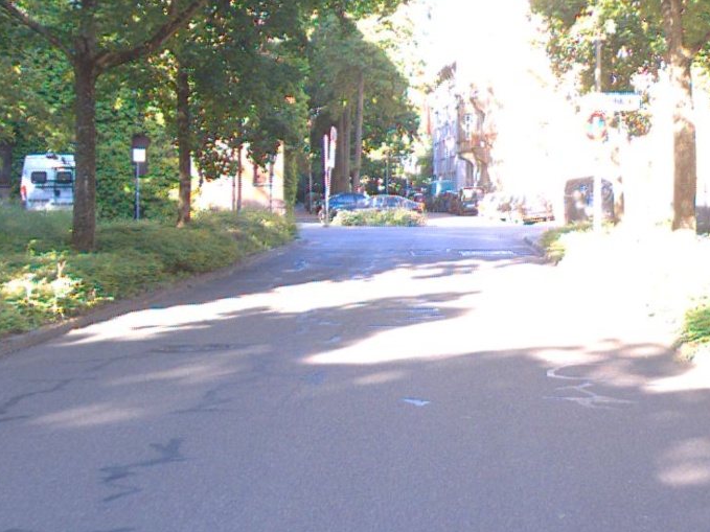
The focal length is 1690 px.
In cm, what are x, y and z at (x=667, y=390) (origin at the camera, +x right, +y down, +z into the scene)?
(254, 97, 1359)

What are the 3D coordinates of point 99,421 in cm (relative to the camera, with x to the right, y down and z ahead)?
(-179, 105, 1219)

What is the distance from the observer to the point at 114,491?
909 cm

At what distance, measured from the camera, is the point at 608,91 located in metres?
35.5

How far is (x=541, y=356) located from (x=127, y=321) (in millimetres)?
7855

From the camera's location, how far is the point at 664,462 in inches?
391

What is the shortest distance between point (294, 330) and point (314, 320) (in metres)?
1.73

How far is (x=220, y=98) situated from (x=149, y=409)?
80.1ft

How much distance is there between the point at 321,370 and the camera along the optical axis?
15.2 meters

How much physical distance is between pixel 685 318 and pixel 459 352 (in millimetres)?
3065

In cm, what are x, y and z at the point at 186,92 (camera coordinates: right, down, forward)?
(-391, -389, 3976)

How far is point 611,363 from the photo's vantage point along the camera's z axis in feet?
51.8

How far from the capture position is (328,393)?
530 inches

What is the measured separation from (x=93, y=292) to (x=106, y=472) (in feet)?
44.2

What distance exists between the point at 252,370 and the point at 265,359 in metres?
1.07

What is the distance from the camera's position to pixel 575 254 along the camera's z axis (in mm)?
36388

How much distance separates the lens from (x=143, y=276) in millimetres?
26509

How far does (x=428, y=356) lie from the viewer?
16.4 metres
